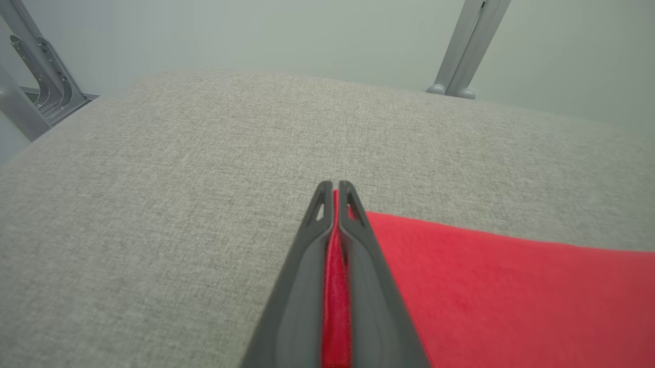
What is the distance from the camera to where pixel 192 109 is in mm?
198

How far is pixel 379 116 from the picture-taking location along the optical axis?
20.2cm

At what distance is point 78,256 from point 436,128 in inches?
9.17

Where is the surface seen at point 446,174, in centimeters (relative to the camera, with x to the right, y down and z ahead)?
(7.6, -0.1, 15.7)

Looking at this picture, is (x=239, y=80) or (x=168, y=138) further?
(x=239, y=80)

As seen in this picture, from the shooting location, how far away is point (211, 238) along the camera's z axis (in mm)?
121

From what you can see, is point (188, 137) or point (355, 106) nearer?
point (188, 137)

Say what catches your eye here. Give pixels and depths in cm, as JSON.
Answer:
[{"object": "pale wall", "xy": [307, 35], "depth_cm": 50.1}]

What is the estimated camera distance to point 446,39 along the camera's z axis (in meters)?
0.47

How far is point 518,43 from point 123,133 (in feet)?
2.00

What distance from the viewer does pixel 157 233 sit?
0.12m

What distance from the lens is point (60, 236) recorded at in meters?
0.12

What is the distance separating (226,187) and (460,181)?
5.51 inches

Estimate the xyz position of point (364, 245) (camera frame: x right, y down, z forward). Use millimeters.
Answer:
(11, 21, 77)

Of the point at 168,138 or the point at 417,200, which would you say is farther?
the point at 168,138

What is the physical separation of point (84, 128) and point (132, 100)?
0.04m

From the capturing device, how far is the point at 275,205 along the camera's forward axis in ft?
0.44

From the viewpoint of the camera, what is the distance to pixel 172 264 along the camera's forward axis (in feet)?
0.37
